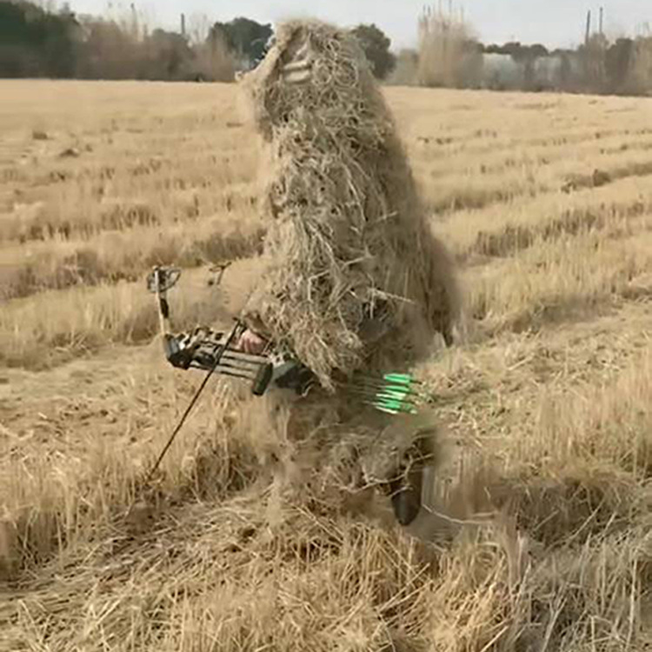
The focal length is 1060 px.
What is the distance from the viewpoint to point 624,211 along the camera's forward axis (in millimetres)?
11258

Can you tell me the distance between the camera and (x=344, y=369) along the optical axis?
130 inches

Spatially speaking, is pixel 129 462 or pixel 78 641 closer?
pixel 78 641

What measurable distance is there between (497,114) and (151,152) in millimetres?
12883

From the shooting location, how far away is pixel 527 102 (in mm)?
33625

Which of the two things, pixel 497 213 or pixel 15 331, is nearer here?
pixel 15 331

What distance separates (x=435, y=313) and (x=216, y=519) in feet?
3.81

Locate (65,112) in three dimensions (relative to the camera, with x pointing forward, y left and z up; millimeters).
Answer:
(23594, 5806, 4759)

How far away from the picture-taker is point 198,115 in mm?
23828

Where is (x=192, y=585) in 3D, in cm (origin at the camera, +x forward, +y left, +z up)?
(342, 43, -84)

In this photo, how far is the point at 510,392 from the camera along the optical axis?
5.60m

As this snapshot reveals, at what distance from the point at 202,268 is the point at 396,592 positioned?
225 inches

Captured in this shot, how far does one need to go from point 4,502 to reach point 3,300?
3.87 metres

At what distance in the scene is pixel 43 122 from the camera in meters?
20.9

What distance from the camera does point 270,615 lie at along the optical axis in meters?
3.12

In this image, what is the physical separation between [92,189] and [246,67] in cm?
881

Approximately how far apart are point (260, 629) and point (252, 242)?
646 cm

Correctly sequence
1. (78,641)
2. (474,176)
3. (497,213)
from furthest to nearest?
(474,176) > (497,213) > (78,641)

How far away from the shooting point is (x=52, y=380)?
591 cm

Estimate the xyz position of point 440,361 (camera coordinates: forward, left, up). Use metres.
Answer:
(5.86, -0.63, -0.20)

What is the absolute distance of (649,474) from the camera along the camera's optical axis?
4.35 m

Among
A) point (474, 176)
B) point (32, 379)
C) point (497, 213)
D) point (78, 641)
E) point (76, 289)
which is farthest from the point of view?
point (474, 176)
